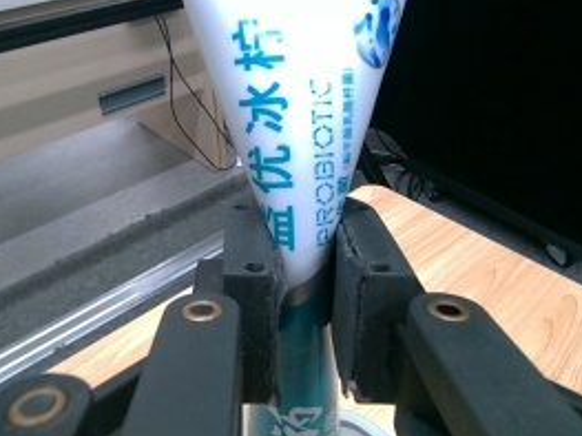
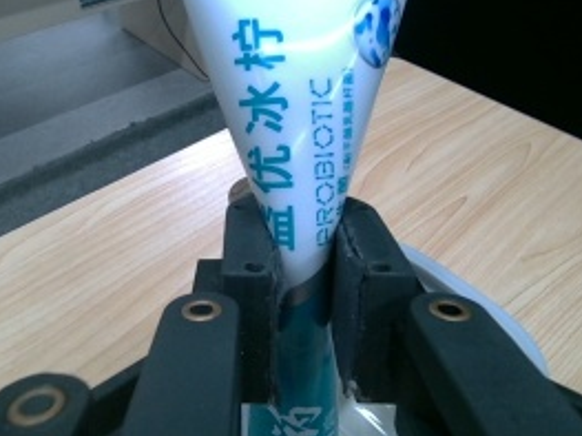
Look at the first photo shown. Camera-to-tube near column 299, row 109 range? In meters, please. 0.078
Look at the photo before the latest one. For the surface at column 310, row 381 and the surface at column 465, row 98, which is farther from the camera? surface at column 465, row 98
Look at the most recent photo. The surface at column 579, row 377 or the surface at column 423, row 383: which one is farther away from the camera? surface at column 579, row 377
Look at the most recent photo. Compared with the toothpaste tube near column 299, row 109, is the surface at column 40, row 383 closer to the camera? yes
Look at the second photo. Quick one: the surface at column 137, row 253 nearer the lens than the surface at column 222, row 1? no
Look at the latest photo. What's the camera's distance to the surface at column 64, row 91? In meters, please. 1.472
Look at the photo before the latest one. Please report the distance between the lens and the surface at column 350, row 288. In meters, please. 0.083
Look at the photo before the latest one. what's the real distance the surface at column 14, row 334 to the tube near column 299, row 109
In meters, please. 1.277
